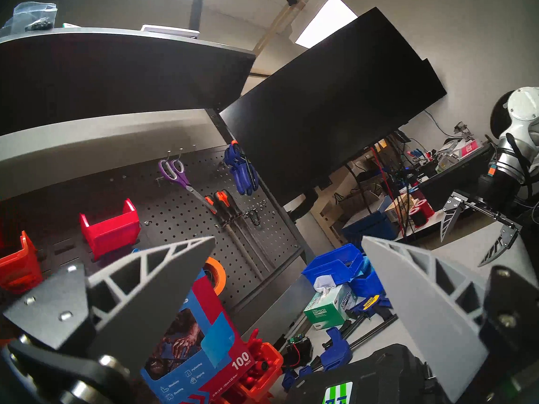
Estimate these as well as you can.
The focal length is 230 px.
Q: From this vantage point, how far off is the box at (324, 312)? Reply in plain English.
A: Its depth is about 25.4 inches.
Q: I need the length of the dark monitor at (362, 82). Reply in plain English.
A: It comes to about 23.6 inches.
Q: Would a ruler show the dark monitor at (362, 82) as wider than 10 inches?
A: yes
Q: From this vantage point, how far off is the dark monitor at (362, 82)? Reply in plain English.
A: Roughly 25.9 inches.
